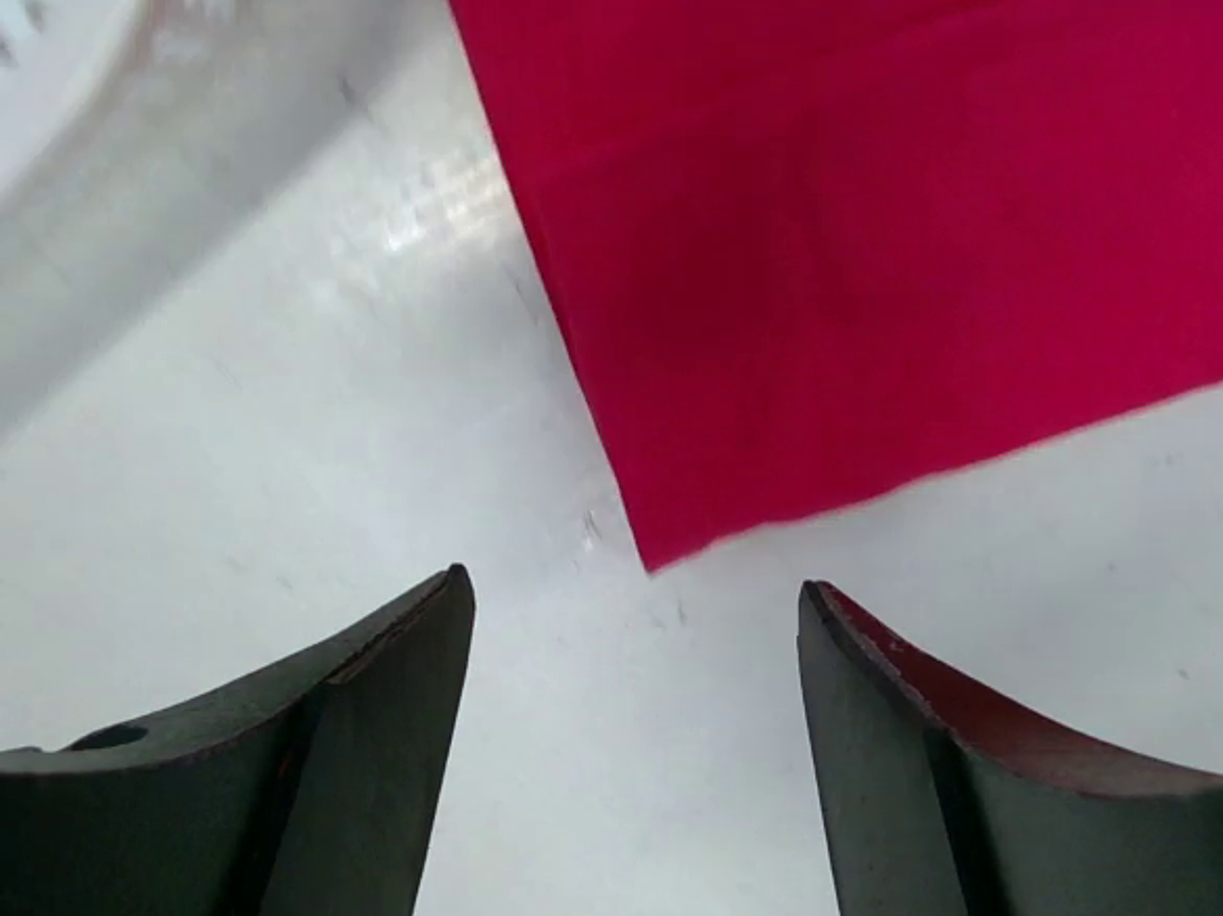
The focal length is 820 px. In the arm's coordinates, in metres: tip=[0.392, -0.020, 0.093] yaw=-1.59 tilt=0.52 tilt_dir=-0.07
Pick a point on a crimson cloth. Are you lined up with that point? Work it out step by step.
Crimson cloth: pixel (866, 241)
Spot straight below the gripper: (638, 465)
Gap right in the image ≈ 0.057 m
Gap up in the image ≈ 0.058 m
Image right, in the arm's axes = (cos(yaw), sin(yaw)) = (cos(-1.59), sin(-1.59)) = (-0.019, -1.000)
Image up, in the arm's axes = (-sin(yaw), cos(yaw)) = (1.000, -0.019)
Move = gap right × image right + gap up × image up = 0.057 × (-0.019, -1.000) + 0.058 × (1.000, -0.019) = (0.057, -0.058) m
New position = tip + move = (0.392, -0.020) + (0.057, -0.058) = (0.449, -0.078) m
Distance to move = √(0.057² + (-0.058)²) = 0.081 m
Lined up (within 0.02 m)? 0.081 ≥ 0.02, so no
